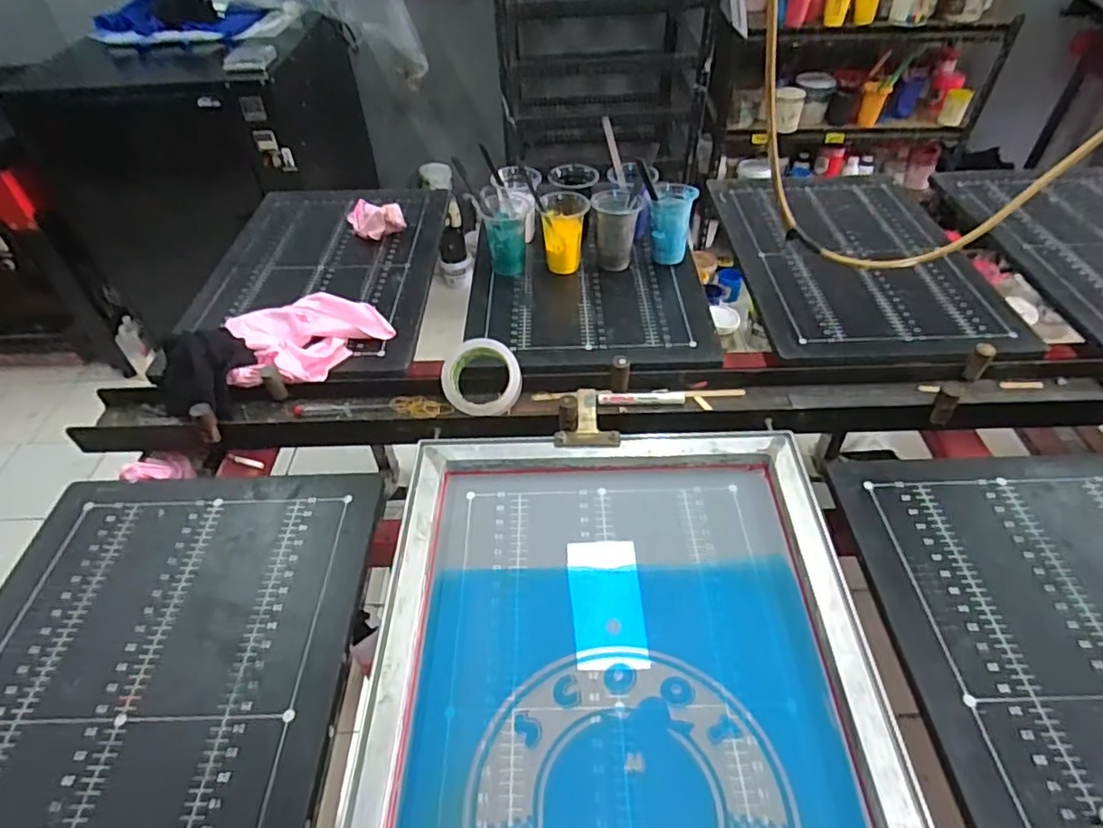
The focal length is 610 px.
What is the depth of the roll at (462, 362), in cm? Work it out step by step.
Endpoints: (440, 377), (522, 377)
Real size ≈ 10.9 cm
Size in pixels = 522 - 440 = 82 px
Distance from the camera = focal length * real size / size in pixels = 610 * 10.9 / 82 = 81.1 cm
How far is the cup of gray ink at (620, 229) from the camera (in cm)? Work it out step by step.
Endpoints: (615, 187), (622, 272)
Real size ≈ 14.8 cm
Size in pixels = sqrt((622 - 615)^2 + (272 - 187)^2) = 85 px
Distance from the camera = focal length * real size / size in pixels = 610 * 14.8 / 85 = 106.2 cm
